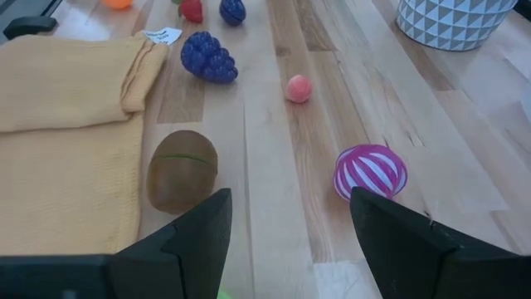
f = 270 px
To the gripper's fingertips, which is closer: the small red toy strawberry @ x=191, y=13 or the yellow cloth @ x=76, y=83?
yellow cloth
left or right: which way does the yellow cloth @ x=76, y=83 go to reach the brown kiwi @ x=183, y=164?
right
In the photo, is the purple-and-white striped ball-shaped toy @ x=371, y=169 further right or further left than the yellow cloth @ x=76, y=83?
right
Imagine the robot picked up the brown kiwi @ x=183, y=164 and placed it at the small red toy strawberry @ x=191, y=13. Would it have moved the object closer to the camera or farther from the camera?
farther
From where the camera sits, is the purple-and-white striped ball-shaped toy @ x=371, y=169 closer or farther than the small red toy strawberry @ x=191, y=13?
closer
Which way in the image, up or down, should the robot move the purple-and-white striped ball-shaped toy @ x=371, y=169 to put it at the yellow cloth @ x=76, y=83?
up
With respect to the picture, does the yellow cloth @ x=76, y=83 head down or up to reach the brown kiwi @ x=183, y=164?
down
